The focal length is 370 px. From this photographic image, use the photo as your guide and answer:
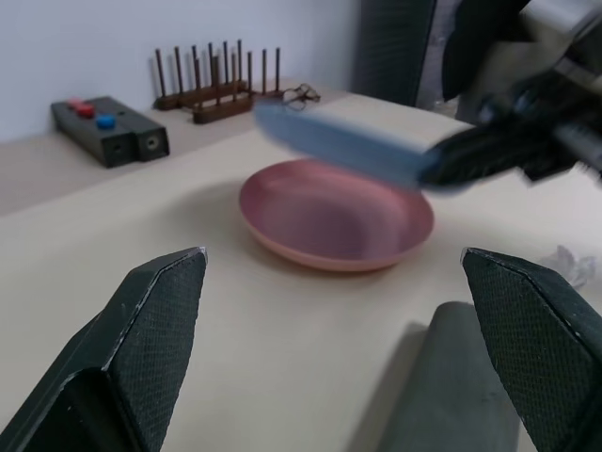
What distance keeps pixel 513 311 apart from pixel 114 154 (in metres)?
0.482

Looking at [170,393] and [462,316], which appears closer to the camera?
[170,393]

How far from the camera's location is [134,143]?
1.532 feet

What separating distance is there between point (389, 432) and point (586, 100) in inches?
8.43

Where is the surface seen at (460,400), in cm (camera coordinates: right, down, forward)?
(8.1, 8.8, 18.9)

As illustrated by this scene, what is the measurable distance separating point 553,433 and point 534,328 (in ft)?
0.059

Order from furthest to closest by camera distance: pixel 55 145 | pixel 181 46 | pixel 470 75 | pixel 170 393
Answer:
pixel 470 75, pixel 181 46, pixel 55 145, pixel 170 393

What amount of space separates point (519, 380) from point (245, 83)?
0.777 metres

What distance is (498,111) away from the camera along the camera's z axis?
0.799 ft

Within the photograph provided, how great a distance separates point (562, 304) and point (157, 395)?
0.076 m

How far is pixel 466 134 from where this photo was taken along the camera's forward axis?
24.7 cm

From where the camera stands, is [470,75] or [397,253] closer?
[397,253]

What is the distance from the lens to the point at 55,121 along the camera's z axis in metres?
0.544

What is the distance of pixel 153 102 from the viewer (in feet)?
2.157

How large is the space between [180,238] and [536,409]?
30.9 centimetres

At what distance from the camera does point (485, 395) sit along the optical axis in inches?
7.57

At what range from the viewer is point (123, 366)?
5.9 centimetres

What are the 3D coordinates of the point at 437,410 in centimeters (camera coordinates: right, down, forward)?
(6.8, 9.1, 18.4)

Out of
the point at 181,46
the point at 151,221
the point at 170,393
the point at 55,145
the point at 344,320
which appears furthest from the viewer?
the point at 181,46

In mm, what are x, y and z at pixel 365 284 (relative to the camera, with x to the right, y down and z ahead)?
(51, 46, 301)

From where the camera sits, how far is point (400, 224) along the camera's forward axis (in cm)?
36.9

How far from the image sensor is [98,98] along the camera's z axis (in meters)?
0.558

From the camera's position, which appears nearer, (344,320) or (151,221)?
(344,320)
